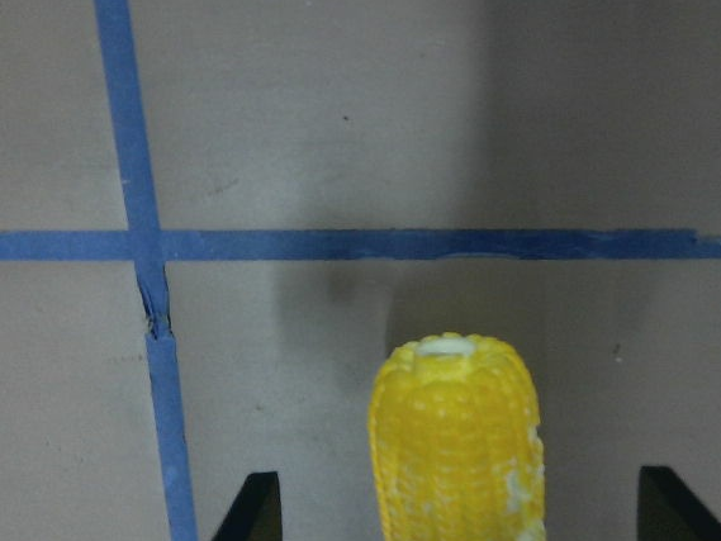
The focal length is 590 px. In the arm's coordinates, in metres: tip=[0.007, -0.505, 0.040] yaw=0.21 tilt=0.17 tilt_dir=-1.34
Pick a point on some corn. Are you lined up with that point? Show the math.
Corn: pixel (454, 442)
Spot straight below the gripper: (454, 483)
Error right in the image ≈ 0.000 m
Error up in the image ≈ 0.014 m
Image right, in the arm's axes = (cos(yaw), sin(yaw)) = (cos(0.21), sin(0.21)) = (0.978, 0.208)
Image up, in the arm's axes = (-sin(yaw), cos(yaw)) = (-0.208, 0.978)
Move = error right × image right + error up × image up = 0.000 × (0.978, 0.208) + 0.014 × (-0.208, 0.978) = (-0.003, 0.014) m
Goal = tip + move = (0.007, -0.505) + (-0.003, 0.014) = (0.004, -0.491) m
Distance to move = √((-0.003)² + 0.014²) = 0.014 m
Lined up (within 0.02 m)? 0.014 < 0.02, so yes
